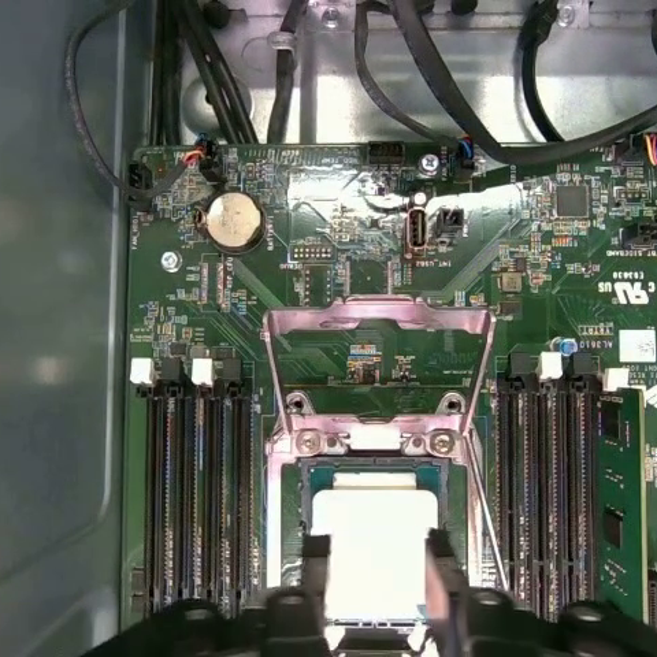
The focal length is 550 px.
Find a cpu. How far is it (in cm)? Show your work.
Pixel: (372, 527)
Opposite edges: (375, 472), (375, 623)
Size in the image = 623 - 472 = 151 px
True size ~ 5.1 cm
Depth = focal length * true size / size in the image = 550 * 5.1 / 151 = 18.6 cm
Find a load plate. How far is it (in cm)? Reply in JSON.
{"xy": [375, 316], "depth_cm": 19.6}
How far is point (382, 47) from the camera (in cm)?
21.6
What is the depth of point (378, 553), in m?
0.183
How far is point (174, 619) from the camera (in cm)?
10.0
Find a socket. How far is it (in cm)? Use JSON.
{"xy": [300, 479], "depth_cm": 19.2}
